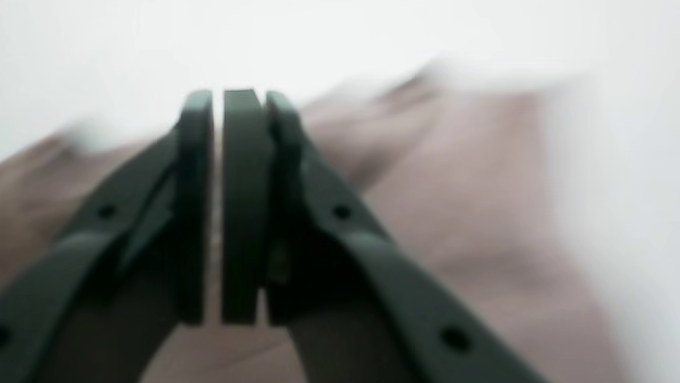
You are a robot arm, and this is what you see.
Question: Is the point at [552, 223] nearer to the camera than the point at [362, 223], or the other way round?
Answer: It's the point at [362, 223].

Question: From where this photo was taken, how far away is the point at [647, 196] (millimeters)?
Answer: Roughly 194 mm.

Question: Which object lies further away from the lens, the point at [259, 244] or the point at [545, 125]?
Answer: The point at [545, 125] is the more distant one.

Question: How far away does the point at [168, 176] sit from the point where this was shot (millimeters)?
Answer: I'd estimate 92 mm.

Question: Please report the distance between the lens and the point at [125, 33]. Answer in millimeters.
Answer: The camera is 229 mm from the point at [125, 33].

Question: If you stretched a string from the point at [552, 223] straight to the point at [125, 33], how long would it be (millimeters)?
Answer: That's roughly 184 mm.

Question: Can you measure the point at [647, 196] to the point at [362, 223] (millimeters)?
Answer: About 142 mm.

